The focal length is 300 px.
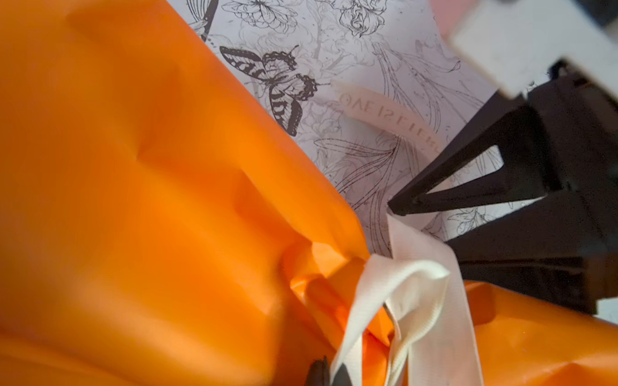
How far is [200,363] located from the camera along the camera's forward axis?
79 millimetres

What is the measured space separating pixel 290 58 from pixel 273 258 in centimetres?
20.3

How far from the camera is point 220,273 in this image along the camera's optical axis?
89mm

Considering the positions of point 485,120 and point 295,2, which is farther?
point 295,2

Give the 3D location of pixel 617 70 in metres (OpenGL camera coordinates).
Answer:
(0.070, 0.026, -0.065)

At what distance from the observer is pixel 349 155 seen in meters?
0.221

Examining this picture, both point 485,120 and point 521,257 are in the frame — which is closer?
point 521,257

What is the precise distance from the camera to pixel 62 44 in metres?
0.090

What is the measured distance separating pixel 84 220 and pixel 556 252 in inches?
5.46

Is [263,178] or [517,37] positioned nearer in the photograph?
[517,37]

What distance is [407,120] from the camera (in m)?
0.252

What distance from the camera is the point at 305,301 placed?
3.62 inches

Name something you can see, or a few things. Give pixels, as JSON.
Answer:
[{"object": "cream ribbon", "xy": [441, 365]}]

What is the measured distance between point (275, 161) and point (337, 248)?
3.4cm

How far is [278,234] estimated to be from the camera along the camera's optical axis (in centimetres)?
9.6

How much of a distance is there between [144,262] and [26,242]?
0.080ft

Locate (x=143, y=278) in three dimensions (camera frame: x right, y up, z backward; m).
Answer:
(-0.042, -0.021, -0.080)

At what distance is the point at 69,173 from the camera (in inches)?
3.15
